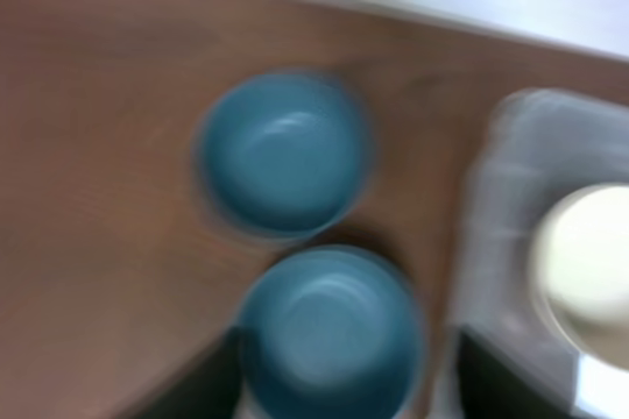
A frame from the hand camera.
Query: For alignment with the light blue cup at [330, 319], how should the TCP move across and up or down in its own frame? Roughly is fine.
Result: left 1 cm, down 20 cm
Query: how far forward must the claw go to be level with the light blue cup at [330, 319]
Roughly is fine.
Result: ~23 cm
